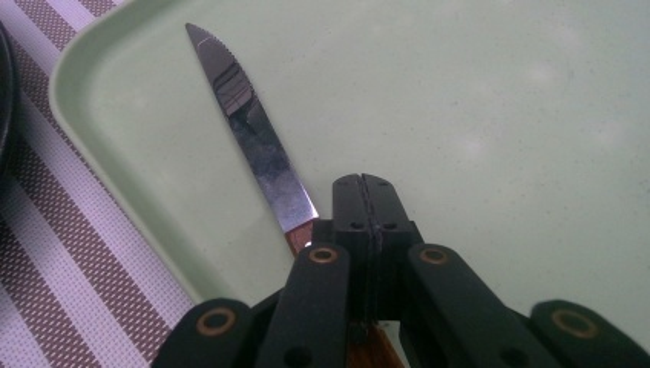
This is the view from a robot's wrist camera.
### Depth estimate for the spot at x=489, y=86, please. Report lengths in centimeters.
Approximately 13.5 cm.

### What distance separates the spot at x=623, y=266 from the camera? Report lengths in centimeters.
Approximately 10.9 cm.

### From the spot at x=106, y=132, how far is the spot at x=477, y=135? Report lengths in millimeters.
Approximately 146 mm.

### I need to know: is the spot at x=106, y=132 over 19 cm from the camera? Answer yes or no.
No.

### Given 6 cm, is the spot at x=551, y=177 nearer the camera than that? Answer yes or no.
No.

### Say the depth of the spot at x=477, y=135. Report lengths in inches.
Approximately 5.0 in.

